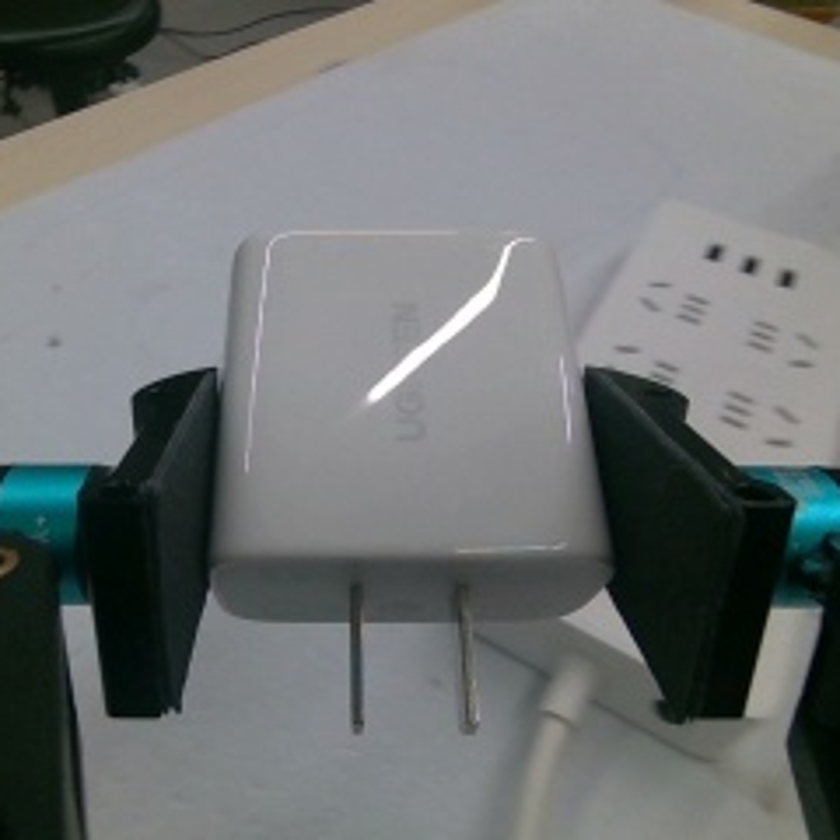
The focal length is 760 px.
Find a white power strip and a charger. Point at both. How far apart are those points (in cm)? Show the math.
White power strip: pixel (726, 320), depth ~ 27.5 cm
Charger: pixel (407, 491), depth ~ 9.4 cm
Difference across the image ~ 14.1 cm
Depth difference = 27.5 - 9.4 = 18.1 cm
Distance = sqrt(difference across the image**2 + depth difference**2) = sqrt(14.1**2 + 18.1**2) = 22.9 cm
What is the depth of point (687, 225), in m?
0.313
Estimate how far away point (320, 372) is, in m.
0.102
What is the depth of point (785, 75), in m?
0.483
